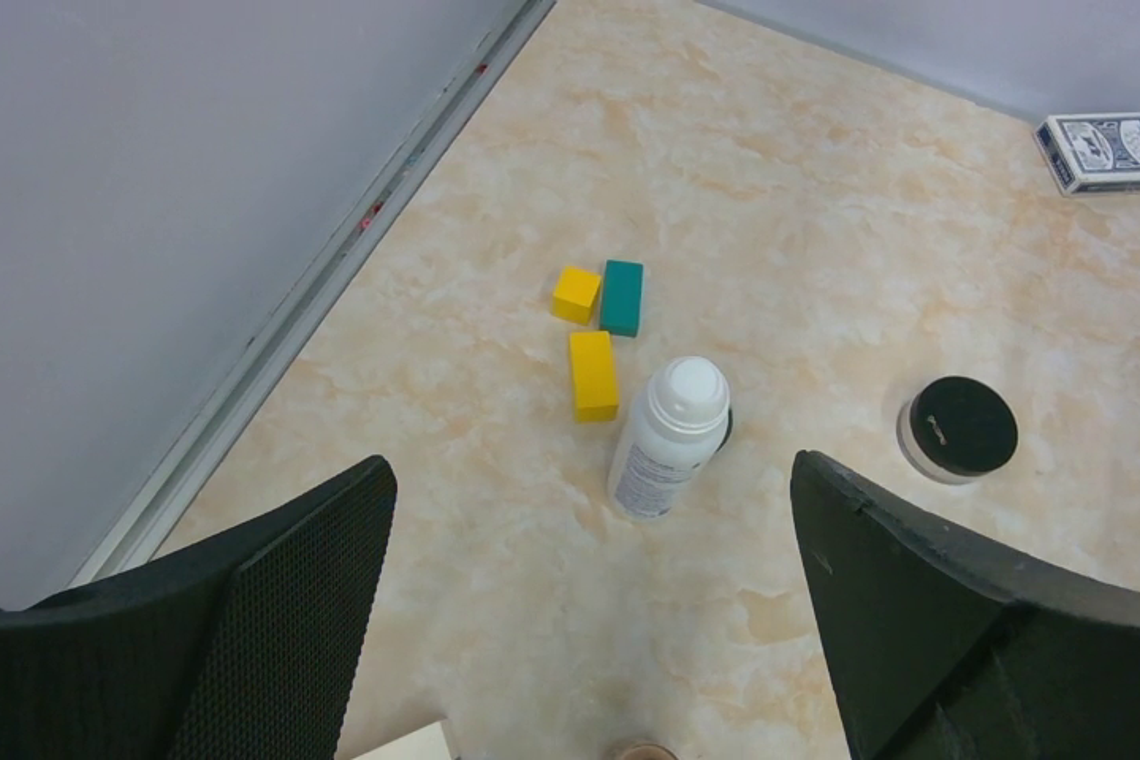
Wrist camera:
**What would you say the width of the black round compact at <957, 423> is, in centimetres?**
Roughly 6.7 centimetres.

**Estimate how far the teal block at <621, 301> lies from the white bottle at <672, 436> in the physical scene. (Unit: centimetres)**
Close to 18.3 centimetres.

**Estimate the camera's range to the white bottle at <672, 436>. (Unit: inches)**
That's 11.0 inches.

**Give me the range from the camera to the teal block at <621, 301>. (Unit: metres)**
Maybe 0.445 metres.

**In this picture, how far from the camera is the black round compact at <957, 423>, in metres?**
0.408 metres from the camera.

